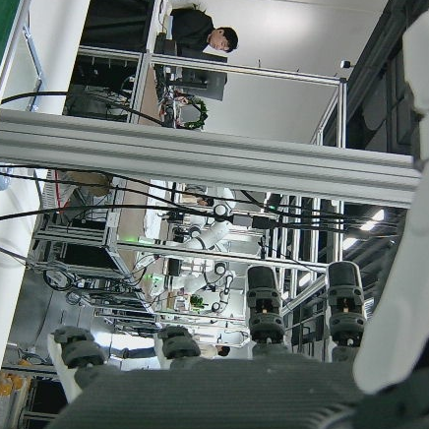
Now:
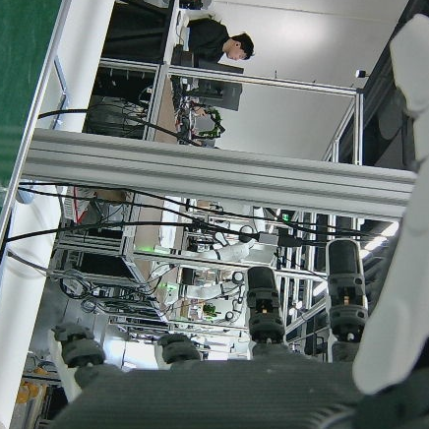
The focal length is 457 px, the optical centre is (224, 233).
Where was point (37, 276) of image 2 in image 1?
[16, 265]
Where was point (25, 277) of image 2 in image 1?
[2, 266]
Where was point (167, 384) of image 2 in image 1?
on the gripper
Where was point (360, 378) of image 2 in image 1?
on the gripper
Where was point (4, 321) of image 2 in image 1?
out of view
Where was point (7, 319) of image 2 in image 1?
out of view
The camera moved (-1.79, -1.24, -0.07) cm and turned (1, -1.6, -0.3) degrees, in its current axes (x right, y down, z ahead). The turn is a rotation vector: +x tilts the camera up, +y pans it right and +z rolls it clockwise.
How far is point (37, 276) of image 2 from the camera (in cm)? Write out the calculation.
In image 1: (16, 265)
Lens distortion: small
Without the rotation = (16, 265) rotated by (-1, 1.6, 0.3) degrees = (31, 272)
Parallax in x = 31 - 37 = -6 px, too small to triangulate
Depth by eye: about 117.7 cm
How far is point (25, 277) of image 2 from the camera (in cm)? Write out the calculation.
In image 1: (2, 266)
Lens distortion: small
Without the rotation = (2, 266) rotated by (-1, 1.6, 0.3) degrees = (17, 272)
Parallax in x = 17 - 25 = -8 px, too small to triangulate
Depth by eye: about 109.3 cm
